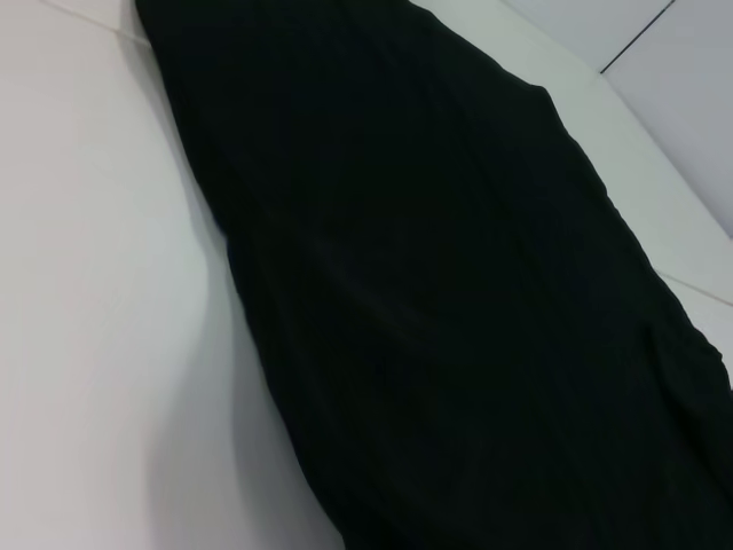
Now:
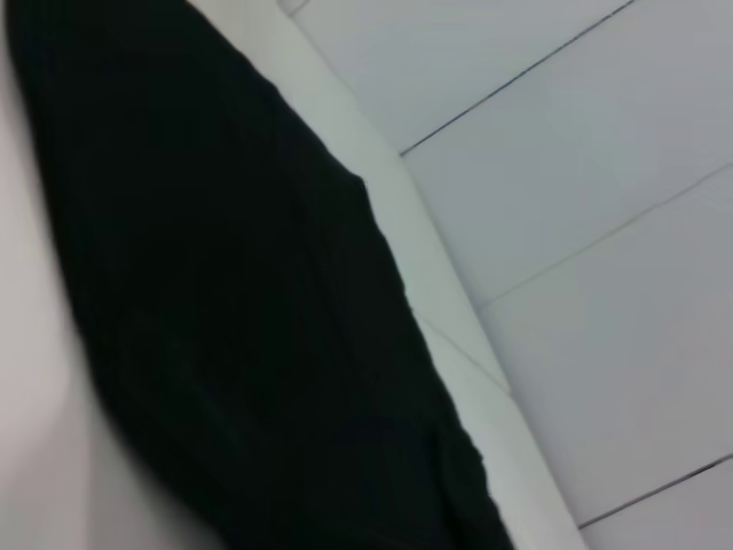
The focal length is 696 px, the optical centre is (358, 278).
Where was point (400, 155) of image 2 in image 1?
[599, 73]
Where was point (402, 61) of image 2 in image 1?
out of view
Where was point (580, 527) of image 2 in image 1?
out of view
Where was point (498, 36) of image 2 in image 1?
out of view
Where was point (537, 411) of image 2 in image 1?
out of view
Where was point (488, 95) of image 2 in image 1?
out of view
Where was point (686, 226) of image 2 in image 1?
out of view
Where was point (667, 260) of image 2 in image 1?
out of view
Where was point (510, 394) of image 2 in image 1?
out of view
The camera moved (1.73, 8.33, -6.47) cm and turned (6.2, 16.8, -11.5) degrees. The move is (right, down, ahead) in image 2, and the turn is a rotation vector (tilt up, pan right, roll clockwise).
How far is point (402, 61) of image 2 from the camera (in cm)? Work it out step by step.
Same point in image 1: out of view, so can't triangulate
Depth by eye ≈ 126.0 cm
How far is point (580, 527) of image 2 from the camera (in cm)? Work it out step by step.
Same point in image 1: out of view, so can't triangulate
Depth by eye ≈ 97.9 cm
